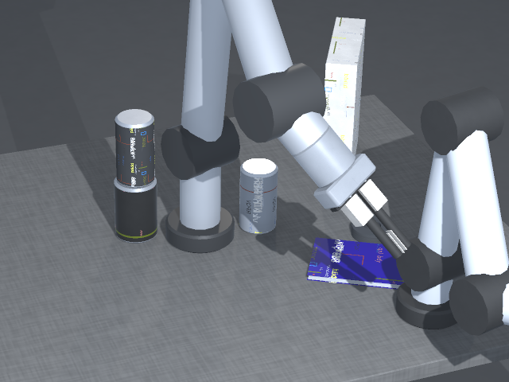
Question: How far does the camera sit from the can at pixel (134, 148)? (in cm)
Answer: 253

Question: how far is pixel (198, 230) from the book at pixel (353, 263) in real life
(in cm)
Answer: 27

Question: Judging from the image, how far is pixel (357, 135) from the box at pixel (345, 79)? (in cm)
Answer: 27

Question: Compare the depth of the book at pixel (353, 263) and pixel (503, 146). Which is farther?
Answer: pixel (503, 146)

